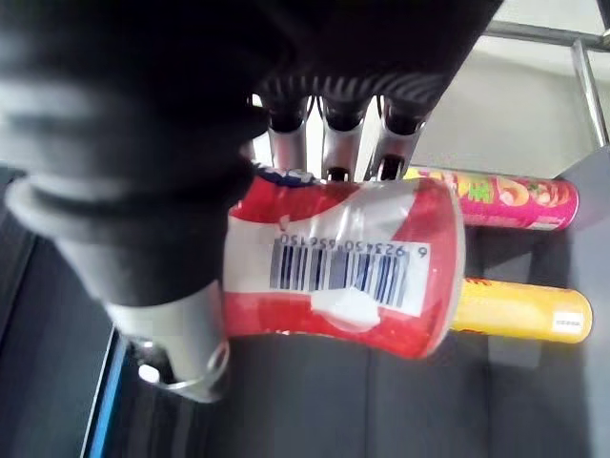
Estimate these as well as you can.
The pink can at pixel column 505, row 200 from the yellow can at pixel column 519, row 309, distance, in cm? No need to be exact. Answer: About 11 centimeters.
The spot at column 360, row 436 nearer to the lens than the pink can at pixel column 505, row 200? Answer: nope
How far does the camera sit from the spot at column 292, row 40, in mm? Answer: About 61 millimeters.
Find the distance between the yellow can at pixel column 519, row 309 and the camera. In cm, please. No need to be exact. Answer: I'd say 28 centimeters.
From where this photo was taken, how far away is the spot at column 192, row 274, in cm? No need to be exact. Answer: Estimated at 7 centimeters.
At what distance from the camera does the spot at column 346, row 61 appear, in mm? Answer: Estimated at 75 millimeters.
